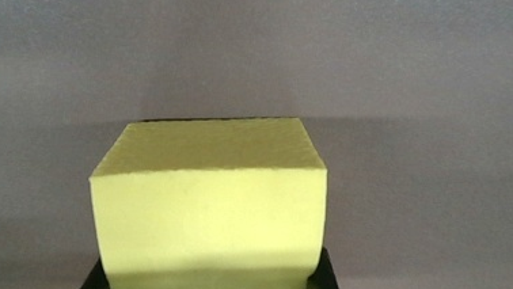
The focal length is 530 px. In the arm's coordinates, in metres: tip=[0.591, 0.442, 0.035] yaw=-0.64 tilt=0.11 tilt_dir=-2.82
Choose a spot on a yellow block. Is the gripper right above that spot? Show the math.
Yellow block: pixel (208, 206)
Spot straight below the gripper: (214, 271)
Offset right in the image ~ 0.003 m
Offset up in the image ~ 0.035 m
Image right, in the arm's axes = (cos(yaw), sin(yaw)) = (cos(-0.64), sin(-0.64)) = (0.802, -0.597)
Image up, in the arm's axes = (-sin(yaw), cos(yaw)) = (0.597, 0.802)
Move = offset right * image right + offset up * image up = 0.003 * (0.802, -0.597) + 0.035 * (0.597, 0.802) = (0.023, 0.026) m
Target = tip + move = (0.591, 0.442) + (0.023, 0.026) = (0.614, 0.468) m
Length of the move = sqrt(0.023**2 + 0.026**2) = 0.035 m
Lined up (within 0.02 m)? 0.035 >= 0.02, so no
